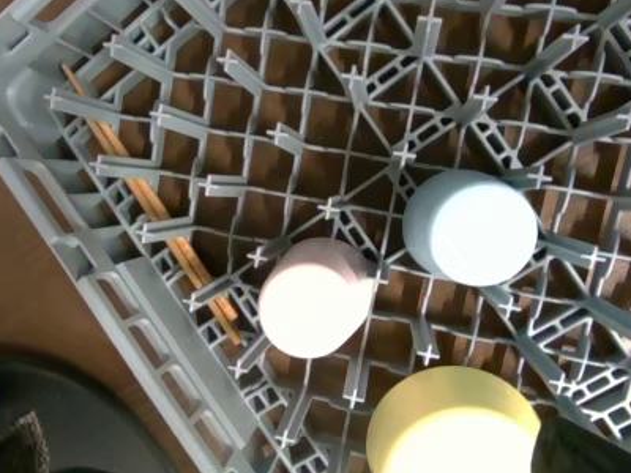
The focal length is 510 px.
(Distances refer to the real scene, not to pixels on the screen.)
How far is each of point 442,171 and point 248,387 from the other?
0.22 meters

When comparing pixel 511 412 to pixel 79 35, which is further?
pixel 79 35

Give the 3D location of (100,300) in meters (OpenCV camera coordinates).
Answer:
(-0.141, 0.042, 0.326)

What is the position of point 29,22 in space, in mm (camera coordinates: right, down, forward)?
(-186, -139, 324)

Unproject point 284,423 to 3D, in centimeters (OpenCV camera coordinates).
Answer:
(-2.3, 13.8, 37.2)

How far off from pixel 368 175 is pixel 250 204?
94 mm

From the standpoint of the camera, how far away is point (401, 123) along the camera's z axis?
379 millimetres

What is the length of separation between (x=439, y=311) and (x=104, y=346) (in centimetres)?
28.3

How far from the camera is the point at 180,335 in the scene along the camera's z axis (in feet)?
1.25

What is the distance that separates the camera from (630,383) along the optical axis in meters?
0.37

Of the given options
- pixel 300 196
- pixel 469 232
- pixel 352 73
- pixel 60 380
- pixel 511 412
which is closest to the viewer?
pixel 469 232

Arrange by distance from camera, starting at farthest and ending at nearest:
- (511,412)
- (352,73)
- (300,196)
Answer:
(300,196) → (352,73) → (511,412)

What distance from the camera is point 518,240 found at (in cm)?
27.9

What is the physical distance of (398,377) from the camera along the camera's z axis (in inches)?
15.61

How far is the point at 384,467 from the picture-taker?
0.32m

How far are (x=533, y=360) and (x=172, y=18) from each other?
14.35 inches

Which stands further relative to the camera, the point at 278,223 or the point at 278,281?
the point at 278,223

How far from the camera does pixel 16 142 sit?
35.0 centimetres

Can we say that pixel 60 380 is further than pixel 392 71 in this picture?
Yes

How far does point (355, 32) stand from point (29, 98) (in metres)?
0.25

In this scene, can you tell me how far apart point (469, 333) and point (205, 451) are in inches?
8.12

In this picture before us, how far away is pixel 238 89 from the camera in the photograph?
1.288 ft

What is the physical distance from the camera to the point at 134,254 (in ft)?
1.34
